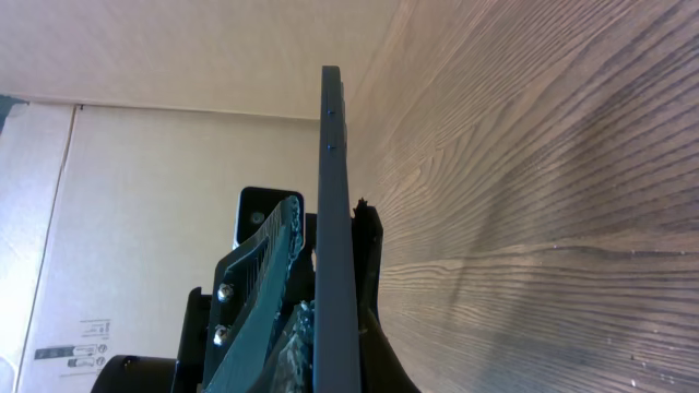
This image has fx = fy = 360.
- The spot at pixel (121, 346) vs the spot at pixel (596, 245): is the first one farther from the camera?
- Yep.
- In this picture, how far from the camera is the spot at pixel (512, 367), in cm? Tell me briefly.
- Estimated at 30.1 cm.
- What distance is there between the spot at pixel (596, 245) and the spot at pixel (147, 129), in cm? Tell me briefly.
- About 97.2 cm, straight-line.
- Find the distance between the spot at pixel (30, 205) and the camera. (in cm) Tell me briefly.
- That's 79.8 cm.
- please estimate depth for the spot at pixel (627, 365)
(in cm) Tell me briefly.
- It's roughly 20.5 cm from the lens.
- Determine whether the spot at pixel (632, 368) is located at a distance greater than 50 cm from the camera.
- Nope.
